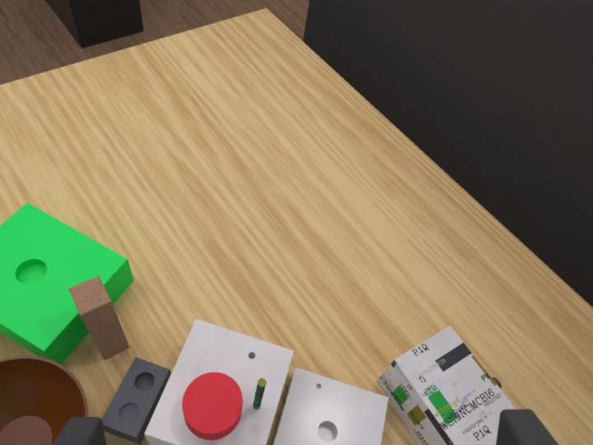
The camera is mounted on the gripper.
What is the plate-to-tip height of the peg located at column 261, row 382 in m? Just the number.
0.061
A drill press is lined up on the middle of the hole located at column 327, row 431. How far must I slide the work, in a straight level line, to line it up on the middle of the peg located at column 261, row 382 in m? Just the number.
0.066
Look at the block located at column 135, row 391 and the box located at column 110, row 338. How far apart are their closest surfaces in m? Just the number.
0.021
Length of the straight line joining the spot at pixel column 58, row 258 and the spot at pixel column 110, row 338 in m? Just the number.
0.098
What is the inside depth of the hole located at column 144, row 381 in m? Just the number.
0.009
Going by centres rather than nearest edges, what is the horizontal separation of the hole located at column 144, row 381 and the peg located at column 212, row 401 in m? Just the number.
0.068
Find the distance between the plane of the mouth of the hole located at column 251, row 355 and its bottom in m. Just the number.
0.009
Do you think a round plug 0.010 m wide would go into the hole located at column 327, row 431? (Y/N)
Y.
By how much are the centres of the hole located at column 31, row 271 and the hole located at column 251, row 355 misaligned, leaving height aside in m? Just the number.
0.220
